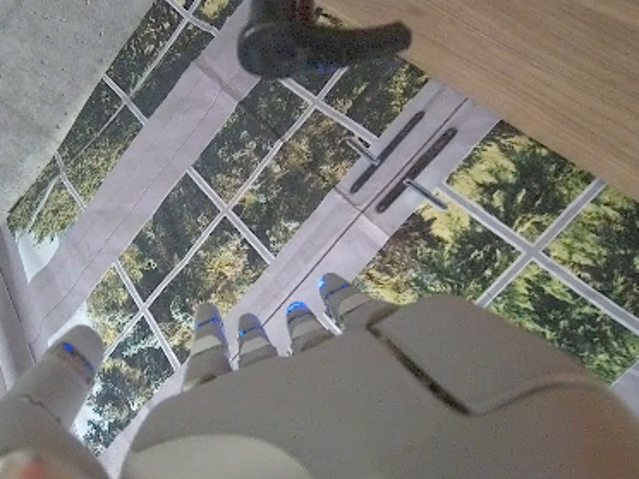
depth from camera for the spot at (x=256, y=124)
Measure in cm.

Roughly 62 cm from the viewpoint.

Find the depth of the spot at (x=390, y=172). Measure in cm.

Roughly 52 cm.

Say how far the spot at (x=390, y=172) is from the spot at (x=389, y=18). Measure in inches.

About 7 in apart.

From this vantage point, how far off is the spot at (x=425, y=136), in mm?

Around 526 mm.

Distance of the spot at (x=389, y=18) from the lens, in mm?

It's roughly 529 mm from the lens.

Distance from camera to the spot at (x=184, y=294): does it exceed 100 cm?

No

